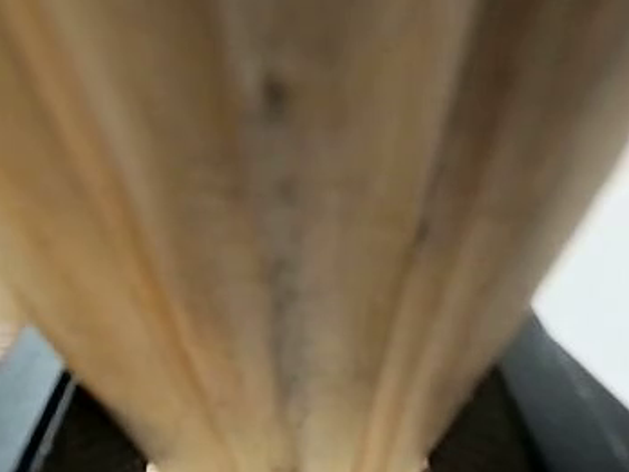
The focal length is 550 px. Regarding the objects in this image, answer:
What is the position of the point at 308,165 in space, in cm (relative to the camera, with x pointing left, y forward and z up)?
(0.0, 4.0, 0.5)

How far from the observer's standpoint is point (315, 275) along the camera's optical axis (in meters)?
0.047

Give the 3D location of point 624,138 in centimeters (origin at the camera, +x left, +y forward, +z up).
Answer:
(-2.5, 4.5, 0.8)

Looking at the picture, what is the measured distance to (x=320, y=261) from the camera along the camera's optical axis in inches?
1.82

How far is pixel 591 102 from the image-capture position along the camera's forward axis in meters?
0.040

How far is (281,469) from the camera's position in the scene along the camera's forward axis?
7.1 cm

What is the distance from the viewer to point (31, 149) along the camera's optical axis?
4.0 cm

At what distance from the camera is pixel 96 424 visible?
0.217ft

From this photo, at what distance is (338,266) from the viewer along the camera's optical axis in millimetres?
47

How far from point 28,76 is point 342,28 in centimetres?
2.1

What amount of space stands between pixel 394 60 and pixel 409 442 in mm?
53

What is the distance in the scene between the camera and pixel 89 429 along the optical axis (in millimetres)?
65

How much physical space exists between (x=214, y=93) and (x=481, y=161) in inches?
0.81

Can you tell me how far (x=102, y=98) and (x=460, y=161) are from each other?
26 mm

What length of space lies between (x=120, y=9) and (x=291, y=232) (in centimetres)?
2.0

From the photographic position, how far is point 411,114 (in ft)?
0.126

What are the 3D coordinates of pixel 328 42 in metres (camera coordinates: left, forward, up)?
(-0.001, 0.035, 0.012)
